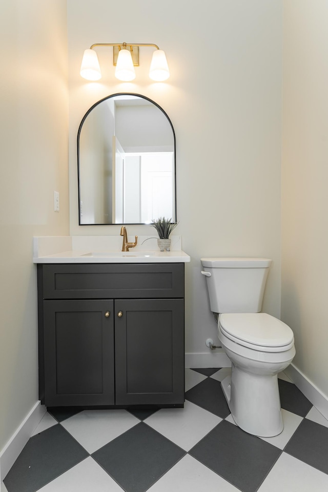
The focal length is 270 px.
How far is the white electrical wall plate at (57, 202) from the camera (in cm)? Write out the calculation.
Edges: (56, 191), (56, 212)
Physical span ≈ 12.6 cm
Span in the image = 212 − 191 = 21 px
Distance = focal length × physical span ÷ span in the image = 270 × 12.6 ÷ 21 = 162.0 cm
